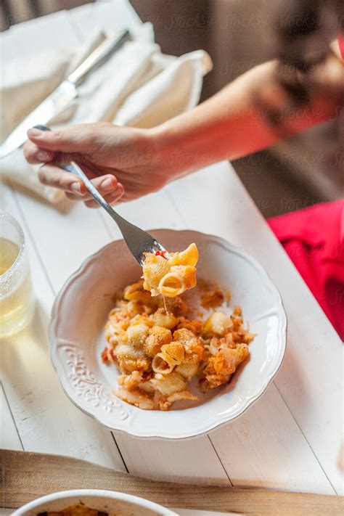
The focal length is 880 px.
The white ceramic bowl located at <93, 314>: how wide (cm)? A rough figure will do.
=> Best guess: 22 centimeters.
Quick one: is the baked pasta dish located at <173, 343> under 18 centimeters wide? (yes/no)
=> yes
